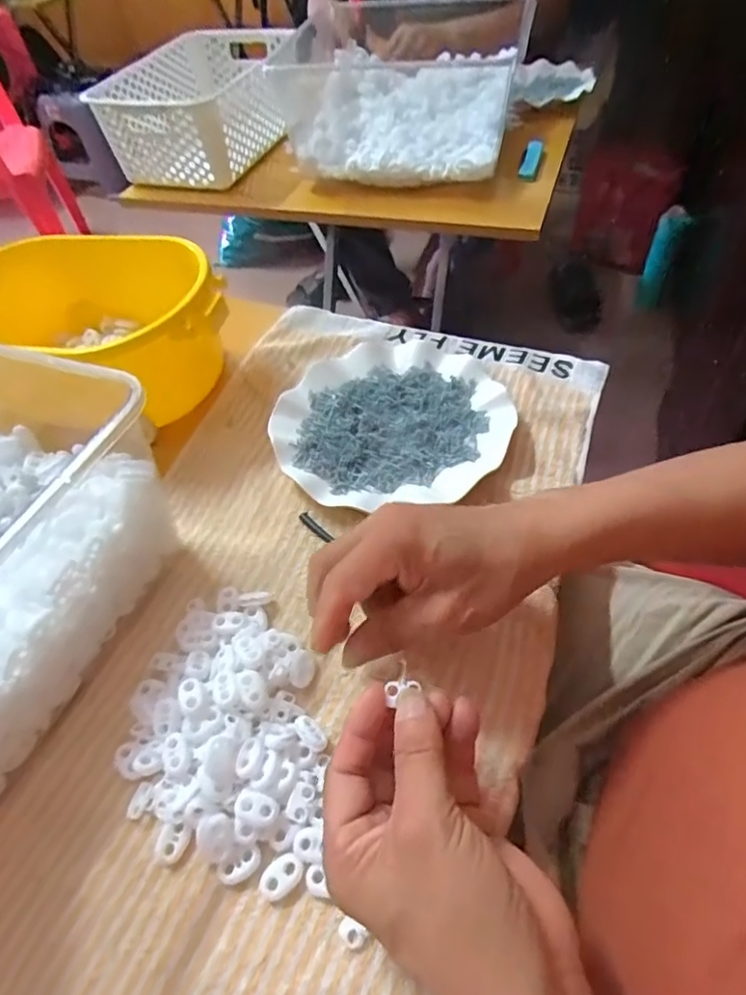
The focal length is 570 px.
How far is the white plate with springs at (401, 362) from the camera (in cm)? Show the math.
Edges: (268, 423), (517, 423)
Physical span ~ 20.1 cm
Apparent span = 517 - 268 = 249 px
Depth = focal length * physical span / apparent span = 570 * 20.1 / 249 = 46.0 cm
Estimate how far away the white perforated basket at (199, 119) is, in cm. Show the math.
Edges: (81, 100), (273, 100)
Physical span ~ 28.3 cm
Apparent span = 273 - 81 = 192 px
Depth = focal length * physical span / apparent span = 570 * 28.3 / 192 = 84.0 cm
